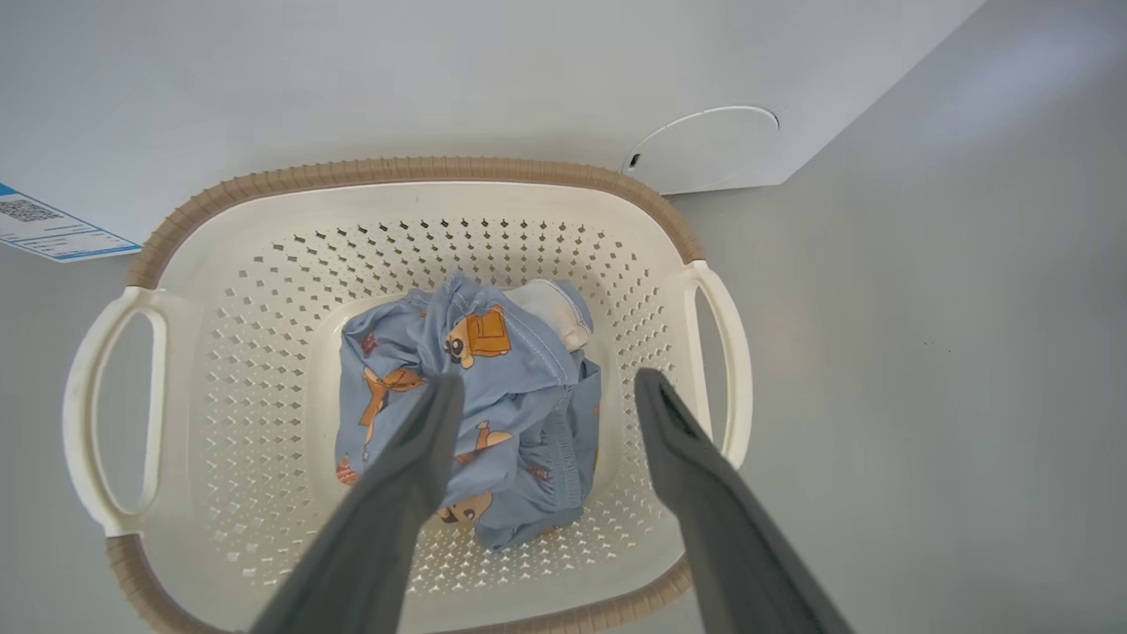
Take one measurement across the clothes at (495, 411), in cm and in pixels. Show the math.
Actual size ≈ 17.4 cm
Opposite edges: (339, 403), (599, 417)
Size in the image = √((599 − 339)² + (417 − 403)²) = 260 px
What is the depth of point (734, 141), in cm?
29.8
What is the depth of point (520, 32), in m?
0.178
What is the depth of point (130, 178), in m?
0.217
